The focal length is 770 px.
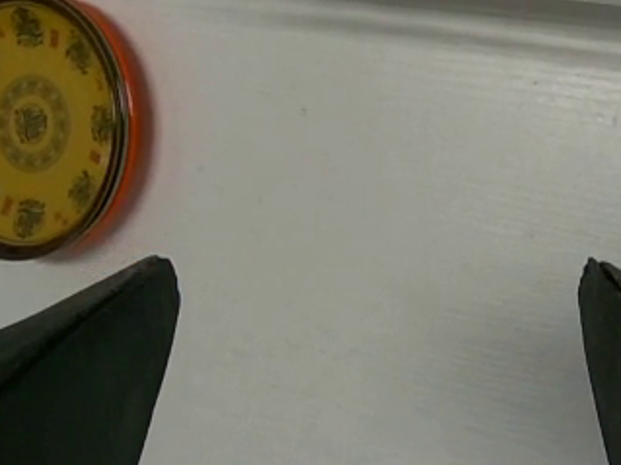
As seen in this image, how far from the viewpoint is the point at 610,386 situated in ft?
0.417

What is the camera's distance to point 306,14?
0.375 meters

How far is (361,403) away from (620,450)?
267 mm

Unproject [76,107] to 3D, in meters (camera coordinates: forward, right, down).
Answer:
(0.441, -0.129, -0.070)

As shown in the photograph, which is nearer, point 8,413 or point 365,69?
point 8,413

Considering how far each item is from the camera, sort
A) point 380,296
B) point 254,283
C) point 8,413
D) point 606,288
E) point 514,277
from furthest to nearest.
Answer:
point 254,283
point 380,296
point 514,277
point 606,288
point 8,413

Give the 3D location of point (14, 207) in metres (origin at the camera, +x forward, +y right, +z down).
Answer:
(0.467, -0.170, -0.015)

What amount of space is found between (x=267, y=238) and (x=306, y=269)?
0.089ft

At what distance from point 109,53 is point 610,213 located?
0.269 m

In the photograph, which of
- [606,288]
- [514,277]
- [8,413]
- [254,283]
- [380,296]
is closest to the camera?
[8,413]

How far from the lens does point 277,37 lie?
38.5 centimetres

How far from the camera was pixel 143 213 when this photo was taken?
1.446 ft

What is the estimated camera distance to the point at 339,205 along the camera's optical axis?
0.377m

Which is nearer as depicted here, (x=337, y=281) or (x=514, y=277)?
(x=514, y=277)

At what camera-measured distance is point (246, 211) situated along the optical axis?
0.406 metres

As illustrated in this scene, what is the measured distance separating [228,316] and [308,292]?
52 mm

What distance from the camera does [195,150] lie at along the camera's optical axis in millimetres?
418

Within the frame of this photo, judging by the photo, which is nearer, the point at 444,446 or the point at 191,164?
the point at 444,446

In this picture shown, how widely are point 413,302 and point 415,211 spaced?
0.044 metres

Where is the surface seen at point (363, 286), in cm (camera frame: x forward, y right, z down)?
(37.6, 2.6, 2.6)

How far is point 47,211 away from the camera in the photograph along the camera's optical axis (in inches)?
17.90

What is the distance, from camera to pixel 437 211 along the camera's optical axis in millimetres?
351

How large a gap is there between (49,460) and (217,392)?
12.93 inches
